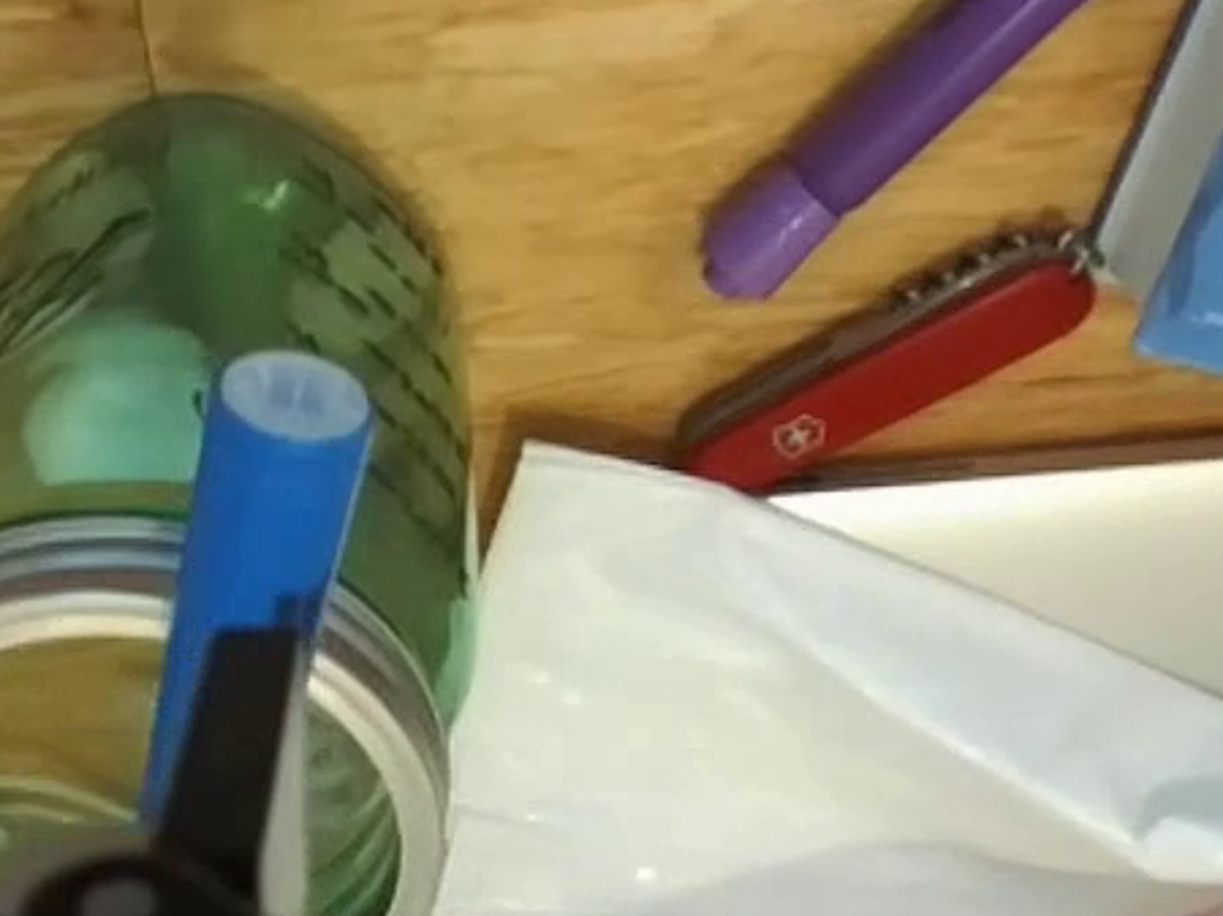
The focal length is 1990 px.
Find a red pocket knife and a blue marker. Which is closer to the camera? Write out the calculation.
Red pocket knife: at (979, 311), depth: about 39.6 cm
Blue marker: at (267, 447), depth: about 20.9 cm
Depths: 20.9 < 39.6
Closer to the camera: blue marker
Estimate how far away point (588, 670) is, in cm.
43.6
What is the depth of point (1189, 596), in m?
0.440
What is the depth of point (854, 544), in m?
0.425
